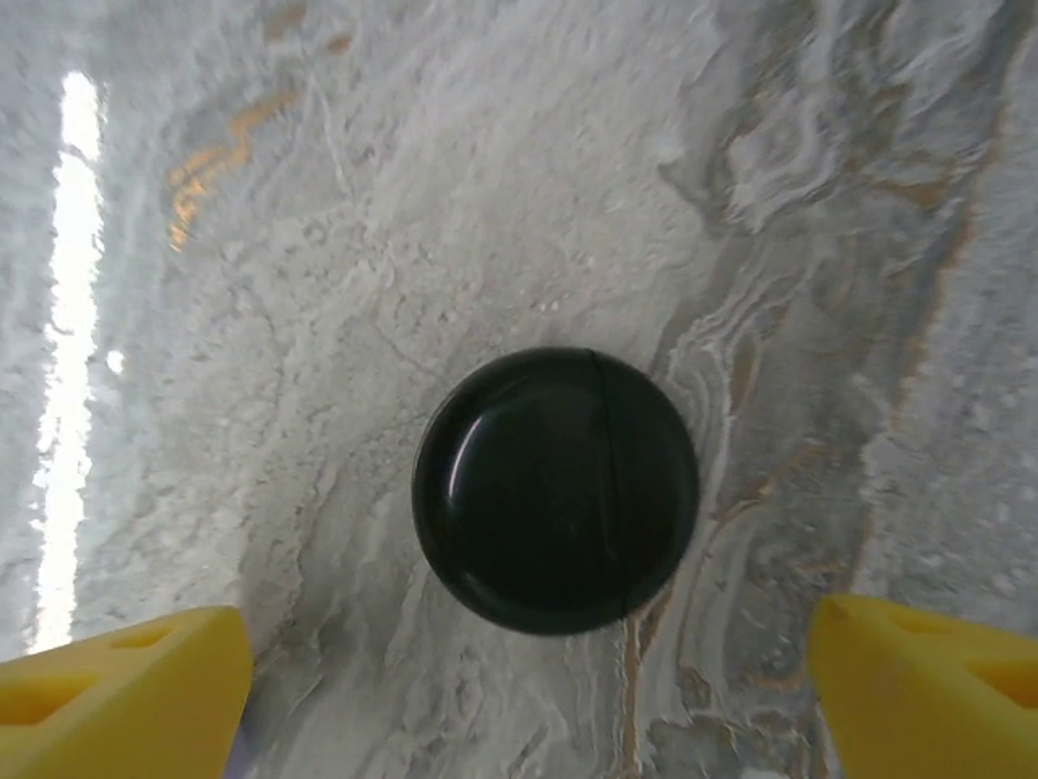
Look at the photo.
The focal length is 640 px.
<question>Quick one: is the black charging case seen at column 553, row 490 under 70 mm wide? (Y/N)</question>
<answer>Y</answer>
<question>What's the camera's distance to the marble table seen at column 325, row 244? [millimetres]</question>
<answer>I'd estimate 112 mm.</answer>
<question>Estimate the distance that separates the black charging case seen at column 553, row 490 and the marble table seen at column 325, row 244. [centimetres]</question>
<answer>Close to 5.9 cm.</answer>
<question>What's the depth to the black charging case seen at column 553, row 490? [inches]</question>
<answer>4.0 in or so.</answer>
